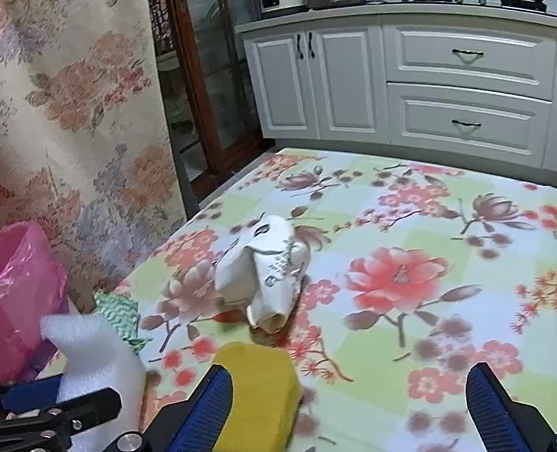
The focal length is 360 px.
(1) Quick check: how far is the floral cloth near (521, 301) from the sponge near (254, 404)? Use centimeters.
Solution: about 19.1 centimeters
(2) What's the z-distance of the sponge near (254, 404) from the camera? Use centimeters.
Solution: about 16.6 centimeters
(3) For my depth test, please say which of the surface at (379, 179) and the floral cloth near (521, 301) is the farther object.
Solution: the surface at (379, 179)
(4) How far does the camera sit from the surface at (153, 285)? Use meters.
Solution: about 0.321 meters
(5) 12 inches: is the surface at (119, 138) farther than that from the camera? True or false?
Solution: true
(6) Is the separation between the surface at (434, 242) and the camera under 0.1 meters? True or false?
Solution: false
